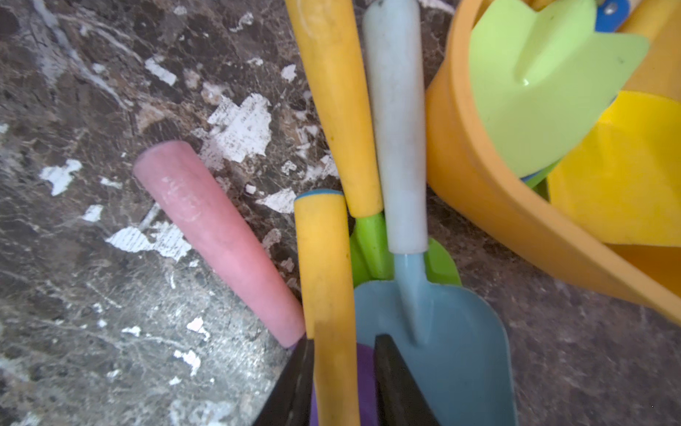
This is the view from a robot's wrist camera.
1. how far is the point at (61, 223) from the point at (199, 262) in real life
The 3D distance between the point at (199, 262) and the point at (61, 223) comes to 6.8cm.
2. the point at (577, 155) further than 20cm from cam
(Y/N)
N
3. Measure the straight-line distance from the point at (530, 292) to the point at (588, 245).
The 3D distance between the point at (530, 292) and the point at (588, 245) comes to 8.3cm.
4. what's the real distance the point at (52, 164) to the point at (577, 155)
The straight-line distance between the point at (52, 164) and the point at (577, 155) is 26.9cm.
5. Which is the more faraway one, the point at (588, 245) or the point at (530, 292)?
Of the point at (588, 245) and the point at (530, 292), the more distant from the viewpoint is the point at (530, 292).
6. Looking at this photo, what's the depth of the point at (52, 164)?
From the lens, the point at (52, 164) is about 12.3cm away.
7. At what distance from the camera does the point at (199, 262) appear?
Relative to the camera, the point at (199, 262) sits at a depth of 12.7cm.
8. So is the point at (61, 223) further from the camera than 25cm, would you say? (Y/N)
N
